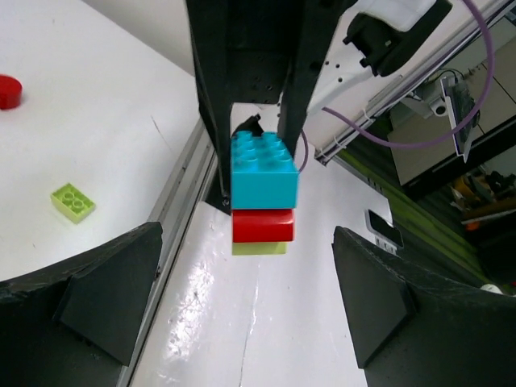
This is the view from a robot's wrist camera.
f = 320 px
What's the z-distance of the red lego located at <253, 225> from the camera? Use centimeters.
15.6 centimeters

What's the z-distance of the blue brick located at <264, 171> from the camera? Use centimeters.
14.7 centimeters

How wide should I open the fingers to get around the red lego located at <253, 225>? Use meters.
0.016 meters

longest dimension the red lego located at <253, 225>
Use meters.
0.030 meters

